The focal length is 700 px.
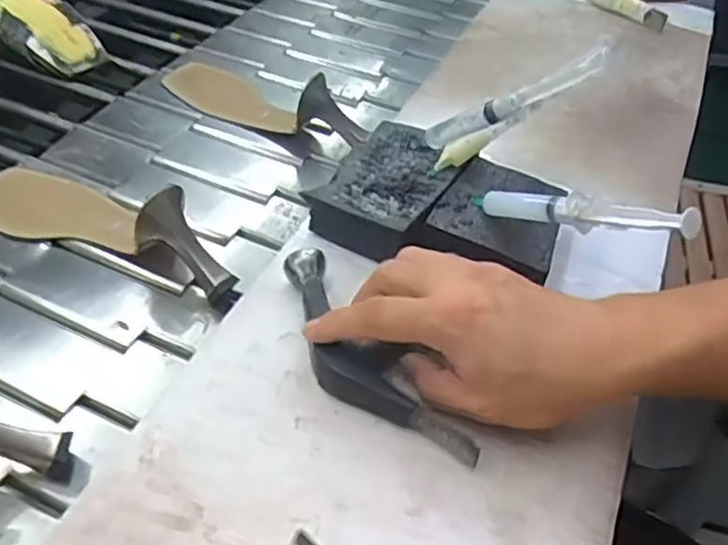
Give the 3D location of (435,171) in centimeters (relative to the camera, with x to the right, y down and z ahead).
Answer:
(5.3, -7.5, 51.7)

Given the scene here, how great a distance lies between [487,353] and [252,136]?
16.54 inches

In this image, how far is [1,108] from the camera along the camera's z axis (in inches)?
27.79

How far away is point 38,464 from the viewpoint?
40.2 cm

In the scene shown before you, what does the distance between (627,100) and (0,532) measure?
2.029ft

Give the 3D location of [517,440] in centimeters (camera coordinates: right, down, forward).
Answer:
(8.6, 9.4, 39.3)

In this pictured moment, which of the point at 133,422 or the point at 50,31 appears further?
the point at 50,31

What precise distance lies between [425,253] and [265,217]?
0.731 ft

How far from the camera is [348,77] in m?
0.798

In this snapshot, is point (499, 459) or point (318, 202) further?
point (318, 202)

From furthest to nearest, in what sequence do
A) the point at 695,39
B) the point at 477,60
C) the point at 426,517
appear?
the point at 695,39 > the point at 477,60 > the point at 426,517

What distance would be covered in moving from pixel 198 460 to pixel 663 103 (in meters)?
0.559

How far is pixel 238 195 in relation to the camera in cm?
62.5

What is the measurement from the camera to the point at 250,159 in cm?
66.7

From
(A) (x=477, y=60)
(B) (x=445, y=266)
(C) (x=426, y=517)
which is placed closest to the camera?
(C) (x=426, y=517)

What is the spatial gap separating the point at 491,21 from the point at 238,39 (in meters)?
0.309

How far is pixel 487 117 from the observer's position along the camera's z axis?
486 millimetres

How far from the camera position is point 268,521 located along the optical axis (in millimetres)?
350

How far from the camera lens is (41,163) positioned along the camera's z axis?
2.091 feet

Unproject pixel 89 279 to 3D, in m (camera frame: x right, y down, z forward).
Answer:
(-0.214, 0.006, 0.538)

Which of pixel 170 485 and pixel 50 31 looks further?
pixel 50 31

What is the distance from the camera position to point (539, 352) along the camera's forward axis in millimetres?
350

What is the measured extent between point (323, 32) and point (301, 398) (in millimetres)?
610
